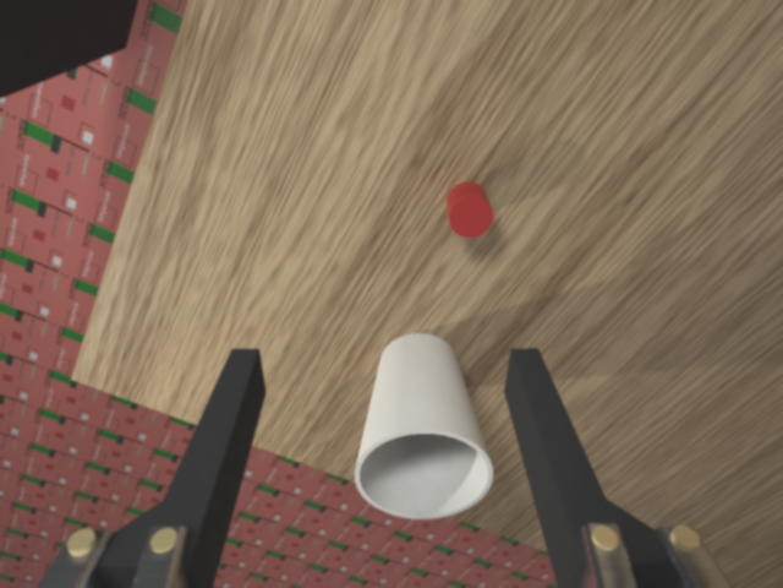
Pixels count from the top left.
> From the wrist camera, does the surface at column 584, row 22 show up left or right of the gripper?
right
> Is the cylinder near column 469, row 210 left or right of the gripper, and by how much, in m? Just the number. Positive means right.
0.050
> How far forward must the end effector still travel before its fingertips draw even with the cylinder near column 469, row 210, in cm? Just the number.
17.6
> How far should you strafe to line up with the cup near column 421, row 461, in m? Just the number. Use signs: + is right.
0.025
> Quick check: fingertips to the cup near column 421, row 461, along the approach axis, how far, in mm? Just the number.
139
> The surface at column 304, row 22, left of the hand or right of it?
left
